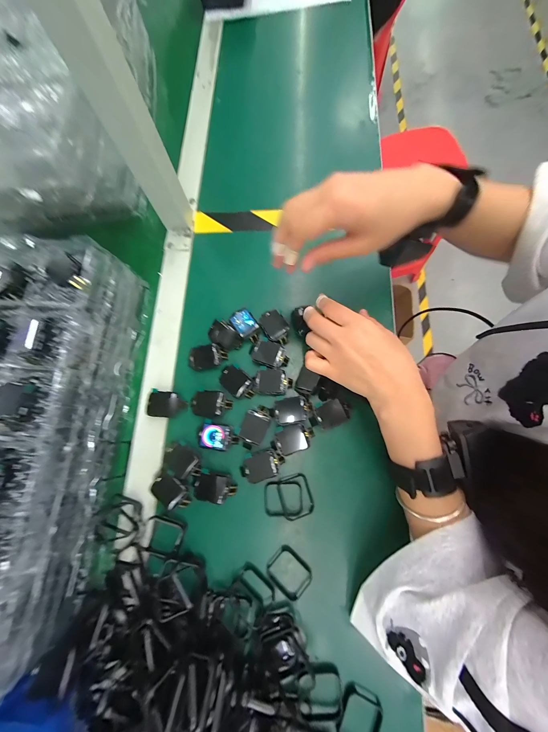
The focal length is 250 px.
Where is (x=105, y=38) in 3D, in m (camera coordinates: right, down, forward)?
(-0.141, -0.274, 0.208)

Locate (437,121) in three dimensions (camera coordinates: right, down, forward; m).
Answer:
(0.884, -1.321, 1.348)

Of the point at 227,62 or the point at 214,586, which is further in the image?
the point at 227,62

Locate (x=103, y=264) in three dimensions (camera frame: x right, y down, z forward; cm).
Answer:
(-21.1, -12.4, 30.7)

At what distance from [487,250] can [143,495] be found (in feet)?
1.68

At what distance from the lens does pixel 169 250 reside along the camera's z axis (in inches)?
15.35

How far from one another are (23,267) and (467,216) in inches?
18.88

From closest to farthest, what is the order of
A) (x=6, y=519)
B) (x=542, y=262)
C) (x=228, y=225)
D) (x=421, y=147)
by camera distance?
(x=6, y=519)
(x=542, y=262)
(x=228, y=225)
(x=421, y=147)

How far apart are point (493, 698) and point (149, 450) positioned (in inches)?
13.79

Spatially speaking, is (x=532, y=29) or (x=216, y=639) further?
(x=532, y=29)

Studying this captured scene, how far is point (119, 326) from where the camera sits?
0.34 m

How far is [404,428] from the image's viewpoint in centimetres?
23.7

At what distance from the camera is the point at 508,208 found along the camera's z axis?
0.821ft

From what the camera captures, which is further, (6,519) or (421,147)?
(421,147)

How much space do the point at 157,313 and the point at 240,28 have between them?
656mm

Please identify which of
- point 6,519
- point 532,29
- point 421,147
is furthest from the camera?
point 532,29

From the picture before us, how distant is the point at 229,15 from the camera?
526 mm

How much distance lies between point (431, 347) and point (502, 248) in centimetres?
93.3

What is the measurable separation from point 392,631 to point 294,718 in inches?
5.18

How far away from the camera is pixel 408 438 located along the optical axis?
0.24 m

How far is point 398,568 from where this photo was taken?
0.750 ft

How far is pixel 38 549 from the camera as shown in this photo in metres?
0.25

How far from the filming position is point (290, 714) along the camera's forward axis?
0.23 metres
